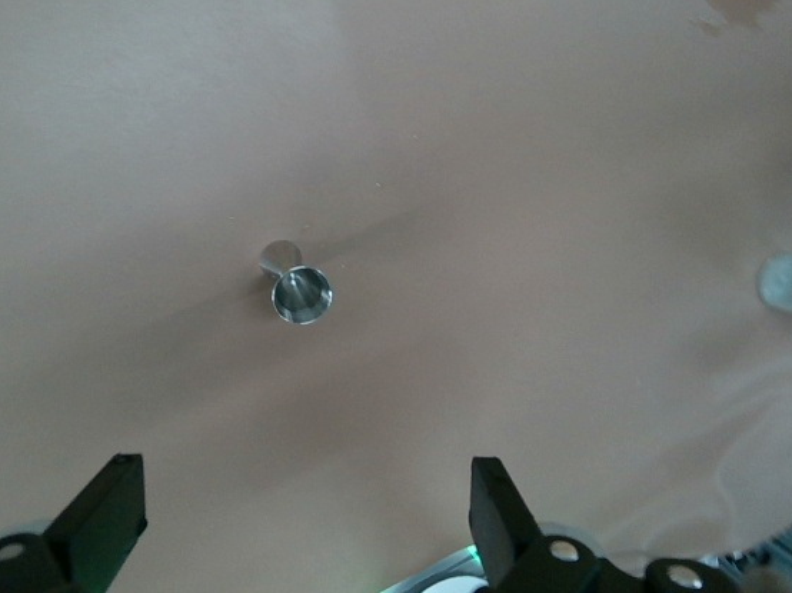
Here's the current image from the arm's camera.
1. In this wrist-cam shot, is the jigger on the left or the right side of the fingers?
Left
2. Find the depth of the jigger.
51.9 cm
